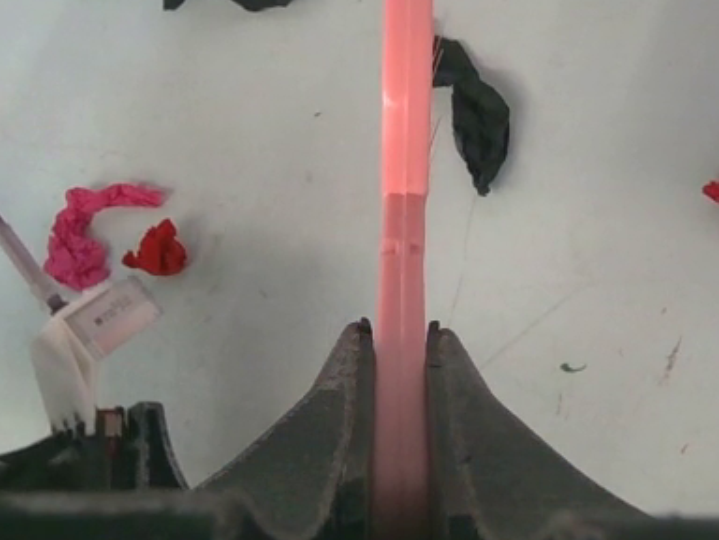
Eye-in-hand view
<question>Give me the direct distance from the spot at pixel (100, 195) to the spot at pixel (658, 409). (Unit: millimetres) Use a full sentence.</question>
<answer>The vector from the spot at pixel (100, 195) to the spot at pixel (658, 409) has a length of 381 mm.</answer>
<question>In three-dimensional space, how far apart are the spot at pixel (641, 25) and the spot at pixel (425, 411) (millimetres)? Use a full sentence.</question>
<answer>A straight line from the spot at pixel (641, 25) to the spot at pixel (425, 411) would be 386 mm long.</answer>
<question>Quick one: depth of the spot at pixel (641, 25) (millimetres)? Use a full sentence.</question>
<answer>Measured from the camera, the spot at pixel (641, 25) is 438 mm away.</answer>
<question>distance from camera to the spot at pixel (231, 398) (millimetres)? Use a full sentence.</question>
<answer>Measured from the camera, the spot at pixel (231, 398) is 463 mm away.</answer>
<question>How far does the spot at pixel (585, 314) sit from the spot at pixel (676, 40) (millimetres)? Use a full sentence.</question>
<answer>The actual distance between the spot at pixel (676, 40) and the spot at pixel (585, 314) is close to 162 mm.</answer>
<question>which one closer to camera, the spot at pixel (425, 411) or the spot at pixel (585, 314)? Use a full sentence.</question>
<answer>Depth-wise, of the spot at pixel (425, 411) and the spot at pixel (585, 314), the nearer is the spot at pixel (425, 411).</answer>
